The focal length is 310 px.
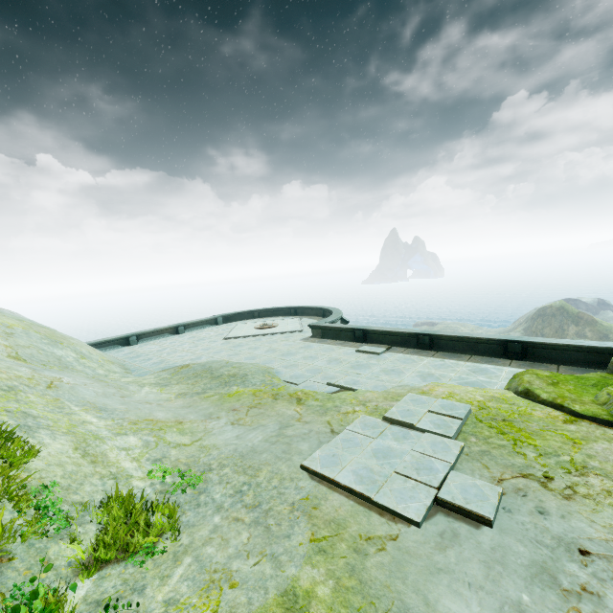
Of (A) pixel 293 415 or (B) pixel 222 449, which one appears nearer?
(B) pixel 222 449

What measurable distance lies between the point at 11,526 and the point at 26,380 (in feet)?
16.7

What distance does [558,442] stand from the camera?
621cm

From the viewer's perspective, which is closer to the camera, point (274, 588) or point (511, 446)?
point (274, 588)

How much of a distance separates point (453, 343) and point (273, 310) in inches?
745

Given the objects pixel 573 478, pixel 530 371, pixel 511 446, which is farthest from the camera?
pixel 530 371

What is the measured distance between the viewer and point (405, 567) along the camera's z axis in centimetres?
404

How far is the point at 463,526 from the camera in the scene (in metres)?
4.57

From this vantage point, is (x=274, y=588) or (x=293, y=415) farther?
(x=293, y=415)

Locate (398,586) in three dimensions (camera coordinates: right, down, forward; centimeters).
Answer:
(114, 347, 379)

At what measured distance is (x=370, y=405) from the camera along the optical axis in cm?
855

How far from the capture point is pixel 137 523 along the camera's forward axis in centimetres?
470

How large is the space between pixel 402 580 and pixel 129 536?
12.4 feet

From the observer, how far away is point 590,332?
38531 mm

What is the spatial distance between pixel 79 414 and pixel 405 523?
24.6 feet

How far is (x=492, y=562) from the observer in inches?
158

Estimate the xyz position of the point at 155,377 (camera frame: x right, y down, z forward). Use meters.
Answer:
(-6.71, 3.17, 13.63)

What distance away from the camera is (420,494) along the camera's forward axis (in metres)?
5.05

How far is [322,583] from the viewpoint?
12.6 ft

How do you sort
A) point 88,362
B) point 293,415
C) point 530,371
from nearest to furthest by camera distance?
point 293,415 < point 530,371 < point 88,362

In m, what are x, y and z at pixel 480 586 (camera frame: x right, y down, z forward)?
(2.12, 3.42, 3.74)

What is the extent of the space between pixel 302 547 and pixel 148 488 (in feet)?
10.2

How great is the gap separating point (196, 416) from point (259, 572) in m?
5.35
